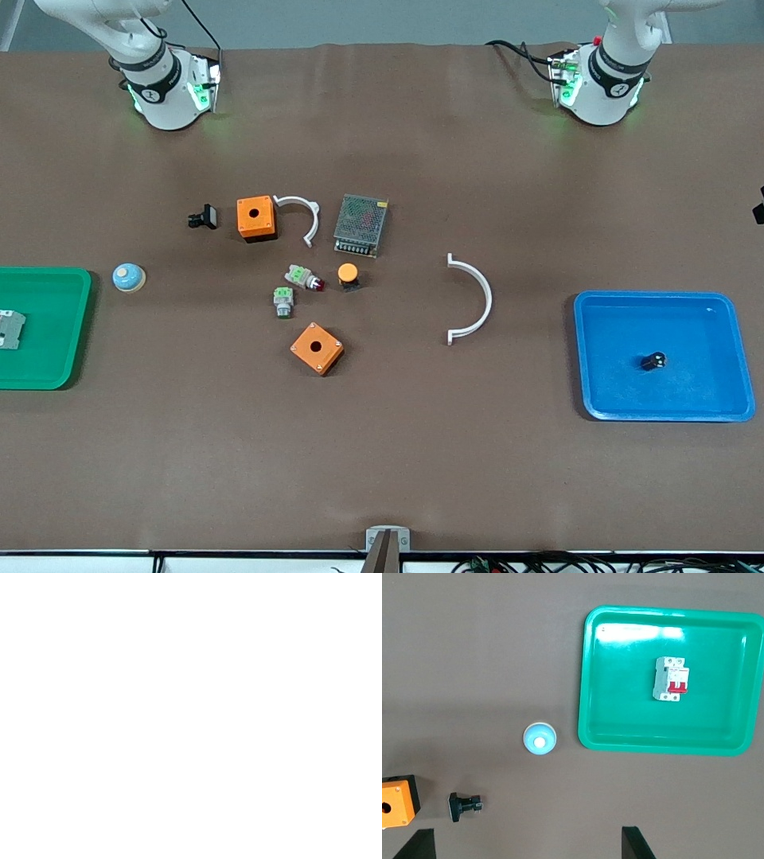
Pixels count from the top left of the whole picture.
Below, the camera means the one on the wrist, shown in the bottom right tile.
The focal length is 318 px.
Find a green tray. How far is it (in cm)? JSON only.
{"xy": [613, 684], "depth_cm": 60.8}
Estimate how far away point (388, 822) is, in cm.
58.6
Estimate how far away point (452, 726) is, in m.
0.621
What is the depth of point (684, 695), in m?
0.613
